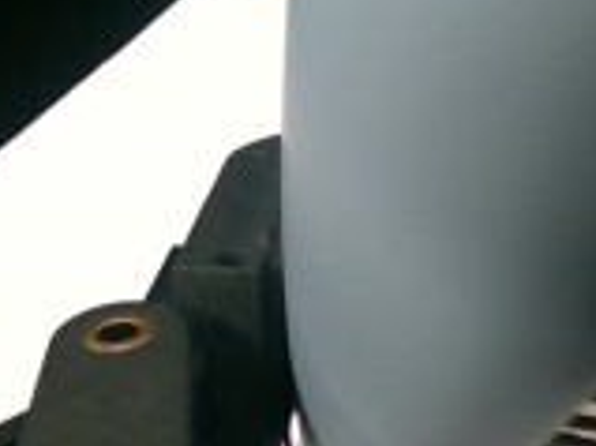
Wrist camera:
Q1. Tell me whether pixel (234, 271) is closer to the camera than pixel (279, 31).
a: No
b: Yes
A1. b

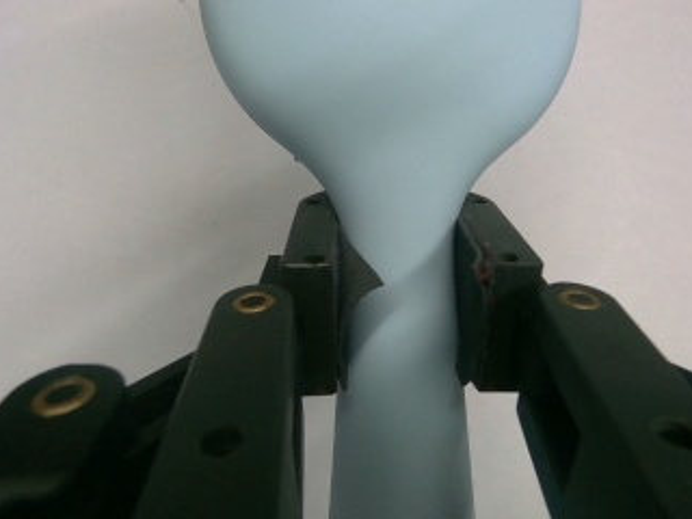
Q2. Tell me whether pixel (98, 308) is closer to the camera than pixel (411, 351).
a: No
b: Yes
A2. a

